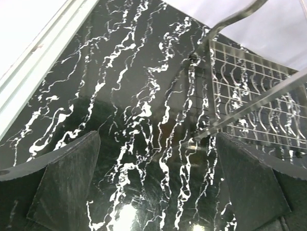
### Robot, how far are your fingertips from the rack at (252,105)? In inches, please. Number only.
10

